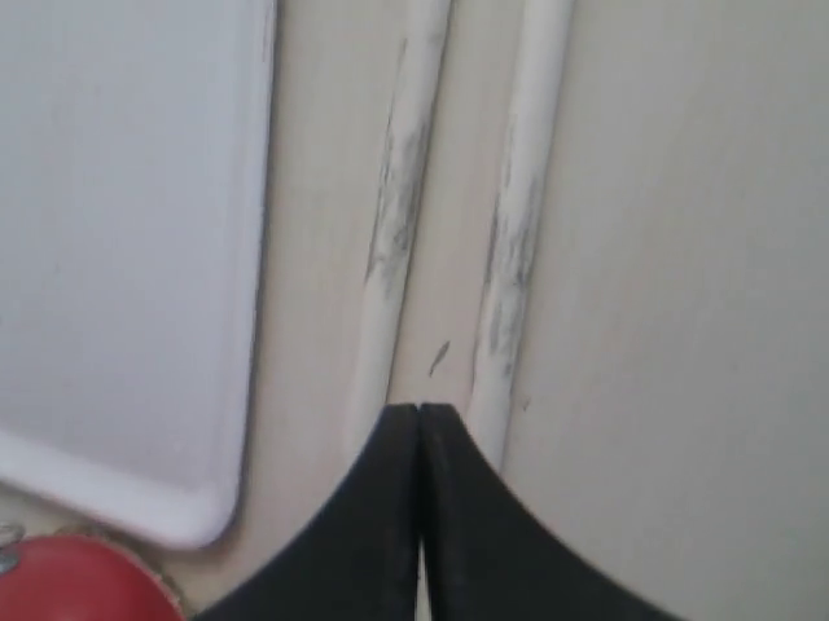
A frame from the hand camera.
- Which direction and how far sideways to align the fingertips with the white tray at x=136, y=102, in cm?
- Left 10.6 centimetres.
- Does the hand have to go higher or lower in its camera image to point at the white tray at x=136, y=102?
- Up.
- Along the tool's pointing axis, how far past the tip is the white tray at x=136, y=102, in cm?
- 15.0 centimetres.
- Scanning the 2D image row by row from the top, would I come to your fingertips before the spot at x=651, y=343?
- No.
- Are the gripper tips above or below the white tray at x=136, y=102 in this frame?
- Below.
